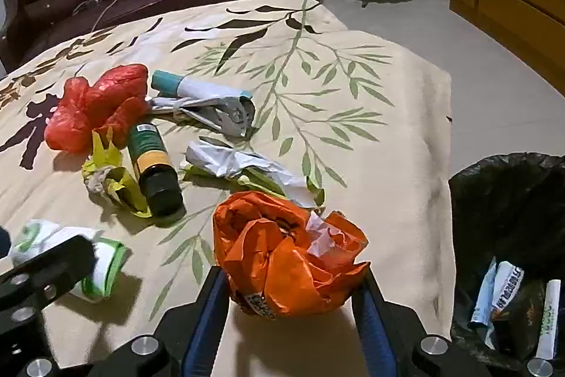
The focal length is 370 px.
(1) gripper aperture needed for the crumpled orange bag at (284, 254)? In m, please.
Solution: About 0.050 m.
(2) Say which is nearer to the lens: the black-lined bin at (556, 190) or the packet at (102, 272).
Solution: The packet.
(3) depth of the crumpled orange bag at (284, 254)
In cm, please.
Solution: About 10.6 cm.
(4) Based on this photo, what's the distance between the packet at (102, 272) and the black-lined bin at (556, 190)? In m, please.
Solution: About 0.399 m.
